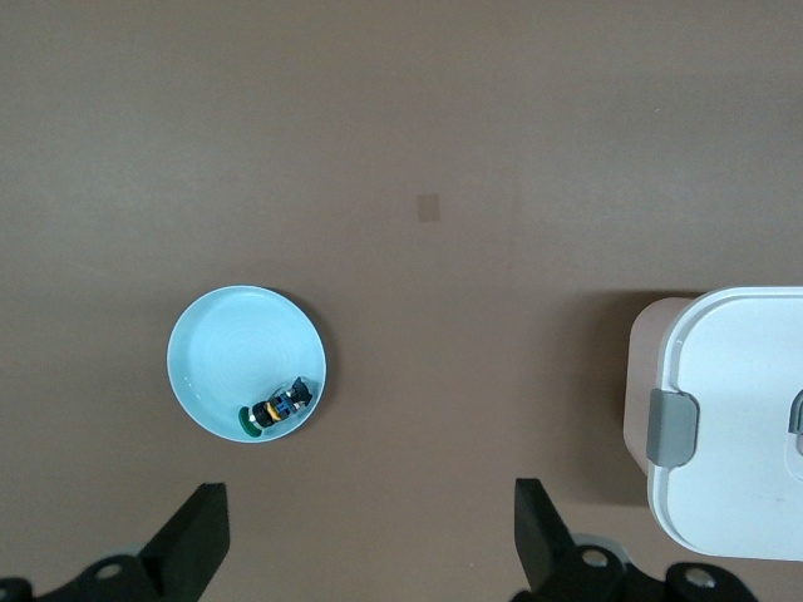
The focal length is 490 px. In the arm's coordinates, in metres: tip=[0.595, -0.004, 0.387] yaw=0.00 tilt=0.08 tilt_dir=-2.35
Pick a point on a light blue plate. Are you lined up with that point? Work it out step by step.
Light blue plate: at (241, 344)
Going straight down, the gripper lands at: (415, 311)
Gap right in the image: about -0.204 m
Gap up in the image: about -0.036 m
Image right, in the arm's axes = (cos(yaw), sin(yaw)) = (cos(0.00), sin(0.00)) = (1.000, 0.000)
Image up, in the arm's axes = (-sin(yaw), cos(yaw)) = (0.000, 1.000)
Move = gap right * image right + gap up * image up = -0.204 * (1.000, 0.000) + (-0.036) * (0.000, 1.000) = (-0.204, -0.036) m
Goal = tip + move = (0.595, -0.004) + (-0.204, -0.036) = (0.391, -0.040) m
Length of the move = sqrt((-0.204)^2 + (-0.036)^2) = 0.207 m
Lined up (within 0.02 m)? 0.207 >= 0.02, so no
